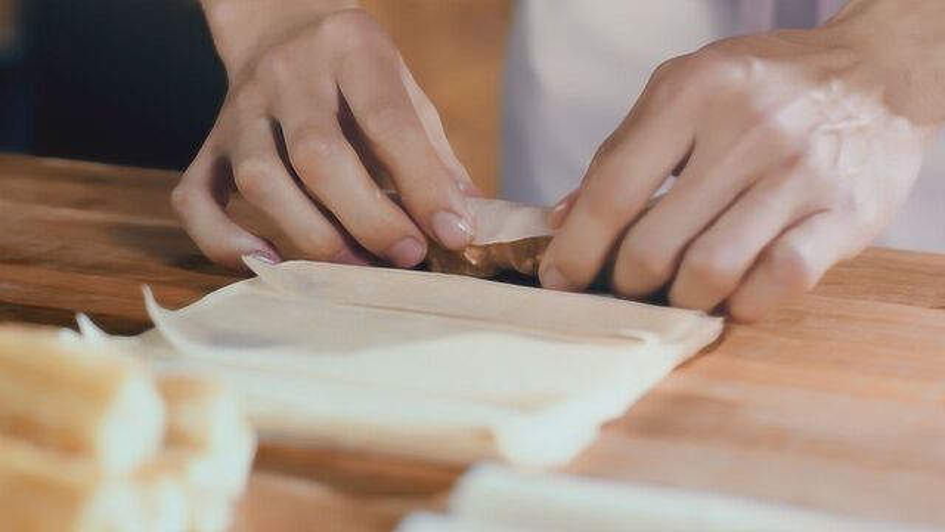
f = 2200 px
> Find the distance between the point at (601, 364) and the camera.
83.8 cm.
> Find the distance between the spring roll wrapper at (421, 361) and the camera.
83.1 cm.
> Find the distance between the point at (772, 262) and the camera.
91.1 cm.
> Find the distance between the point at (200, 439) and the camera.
70.4 cm.
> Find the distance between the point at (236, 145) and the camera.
105.1 cm.
